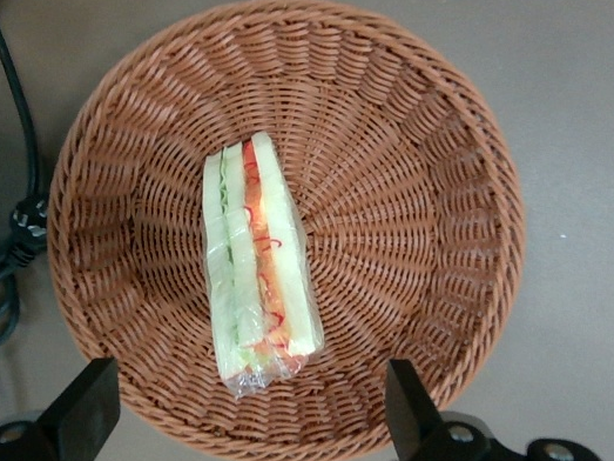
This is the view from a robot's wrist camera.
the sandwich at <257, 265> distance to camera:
23.6 cm.
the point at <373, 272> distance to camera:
32.0 cm.
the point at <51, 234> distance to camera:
27.8 cm.
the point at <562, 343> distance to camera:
34.7 cm.
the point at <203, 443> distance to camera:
30.0 cm.
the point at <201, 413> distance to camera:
30.9 cm.
